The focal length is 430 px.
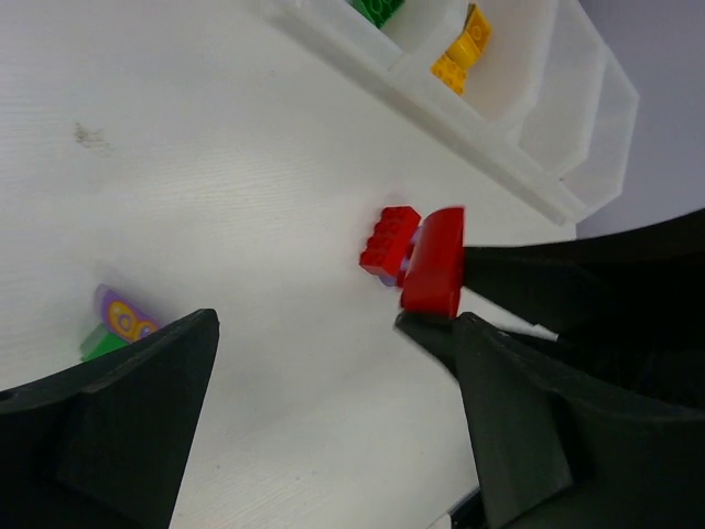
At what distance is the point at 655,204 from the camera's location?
0.60m

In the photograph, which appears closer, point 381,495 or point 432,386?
point 381,495

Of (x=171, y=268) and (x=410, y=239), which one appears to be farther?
(x=410, y=239)

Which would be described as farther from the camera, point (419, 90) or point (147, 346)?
point (419, 90)

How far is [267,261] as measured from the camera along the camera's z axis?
0.34m

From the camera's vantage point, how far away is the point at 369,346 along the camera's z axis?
408 mm

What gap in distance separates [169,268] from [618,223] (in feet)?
2.10

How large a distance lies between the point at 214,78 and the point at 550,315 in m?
0.26

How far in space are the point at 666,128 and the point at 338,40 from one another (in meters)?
0.50

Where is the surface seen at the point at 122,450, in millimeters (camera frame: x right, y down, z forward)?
(-47, 37, 89)

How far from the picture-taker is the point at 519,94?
1.317 ft

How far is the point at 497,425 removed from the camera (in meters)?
0.10

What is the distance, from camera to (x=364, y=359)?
0.41m

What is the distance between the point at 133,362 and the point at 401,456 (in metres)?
0.41

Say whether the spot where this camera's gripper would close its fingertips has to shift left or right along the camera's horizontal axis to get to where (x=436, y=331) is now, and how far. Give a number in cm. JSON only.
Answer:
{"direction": "right", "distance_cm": 4.2}

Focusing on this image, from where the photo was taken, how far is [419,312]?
7.30 inches

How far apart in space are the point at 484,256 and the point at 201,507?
279mm

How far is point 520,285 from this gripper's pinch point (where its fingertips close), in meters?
0.10

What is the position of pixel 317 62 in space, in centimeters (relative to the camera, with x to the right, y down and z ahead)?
(-2.5, -17.0, 34.9)

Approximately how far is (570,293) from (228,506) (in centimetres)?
29.5

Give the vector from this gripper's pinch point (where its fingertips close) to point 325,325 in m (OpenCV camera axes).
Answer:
(-0.014, 0.030, 0.226)

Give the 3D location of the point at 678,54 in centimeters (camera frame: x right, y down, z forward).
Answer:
(42.3, -27.8, 54.7)

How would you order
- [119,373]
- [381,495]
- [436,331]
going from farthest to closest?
[381,495], [436,331], [119,373]

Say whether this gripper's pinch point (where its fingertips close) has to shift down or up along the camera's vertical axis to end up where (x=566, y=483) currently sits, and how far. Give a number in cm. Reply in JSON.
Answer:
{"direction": "down", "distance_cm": 1.9}

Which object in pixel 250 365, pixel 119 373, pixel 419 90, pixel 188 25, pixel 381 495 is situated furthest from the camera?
pixel 381 495

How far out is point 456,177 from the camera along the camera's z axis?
46.7 centimetres

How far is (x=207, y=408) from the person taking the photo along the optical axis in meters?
0.32
